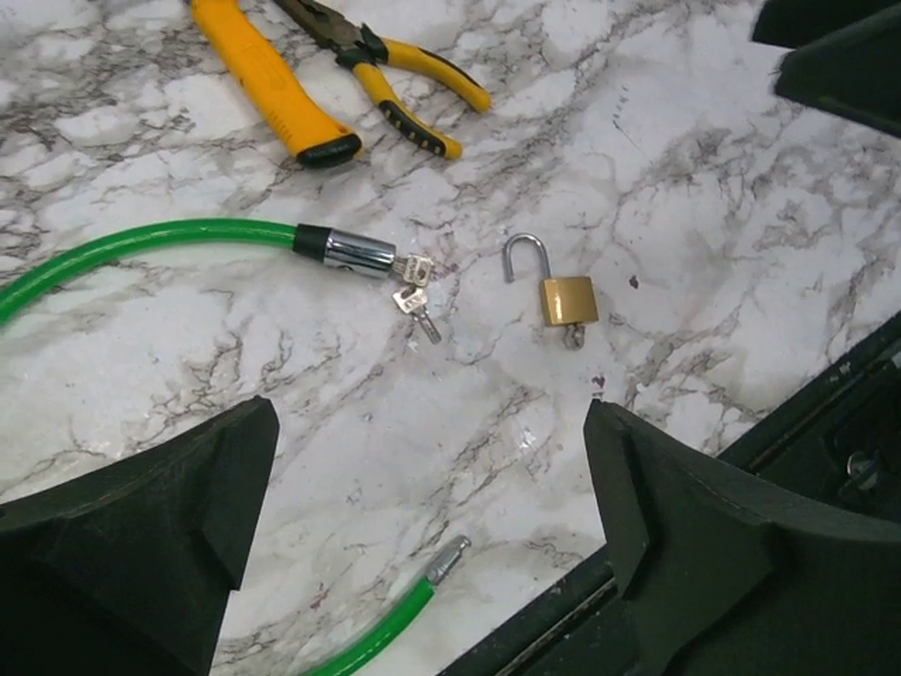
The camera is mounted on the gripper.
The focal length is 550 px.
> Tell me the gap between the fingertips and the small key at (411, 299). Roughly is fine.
8 inches
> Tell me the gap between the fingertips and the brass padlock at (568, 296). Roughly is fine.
9 inches
